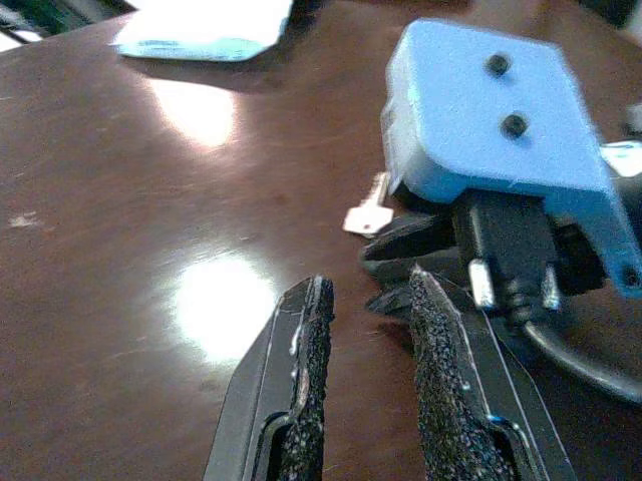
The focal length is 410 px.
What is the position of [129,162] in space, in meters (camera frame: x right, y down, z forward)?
(-0.149, -0.058, 0.311)

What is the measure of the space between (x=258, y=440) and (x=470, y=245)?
7.0cm

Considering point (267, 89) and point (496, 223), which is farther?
point (267, 89)

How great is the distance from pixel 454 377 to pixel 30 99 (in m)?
0.45

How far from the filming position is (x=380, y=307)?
0.650 feet

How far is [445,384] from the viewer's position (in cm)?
7.4

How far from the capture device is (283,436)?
64 mm

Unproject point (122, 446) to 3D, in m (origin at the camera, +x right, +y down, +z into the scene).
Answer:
(-0.097, 0.101, 0.195)

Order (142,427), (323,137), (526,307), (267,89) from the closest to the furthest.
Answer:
(526,307), (142,427), (323,137), (267,89)

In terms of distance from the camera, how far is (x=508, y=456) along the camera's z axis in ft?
0.20

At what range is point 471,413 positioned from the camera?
0.07 metres

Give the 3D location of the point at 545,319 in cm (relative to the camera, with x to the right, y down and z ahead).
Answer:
(5.2, 1.9, 9.5)

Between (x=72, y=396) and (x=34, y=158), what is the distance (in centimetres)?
21.3

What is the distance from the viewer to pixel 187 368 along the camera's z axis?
21.4 cm

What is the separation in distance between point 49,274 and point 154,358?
10.3cm

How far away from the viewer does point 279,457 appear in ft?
0.20

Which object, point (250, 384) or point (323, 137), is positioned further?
point (323, 137)

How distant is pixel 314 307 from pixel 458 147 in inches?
2.05

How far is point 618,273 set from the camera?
0.396ft

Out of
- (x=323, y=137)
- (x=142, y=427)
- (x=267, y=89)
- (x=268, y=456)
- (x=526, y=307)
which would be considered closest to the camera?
(x=268, y=456)

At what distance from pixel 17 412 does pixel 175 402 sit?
3.25 inches

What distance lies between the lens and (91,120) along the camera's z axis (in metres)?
0.35

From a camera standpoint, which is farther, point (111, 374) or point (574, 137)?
point (111, 374)
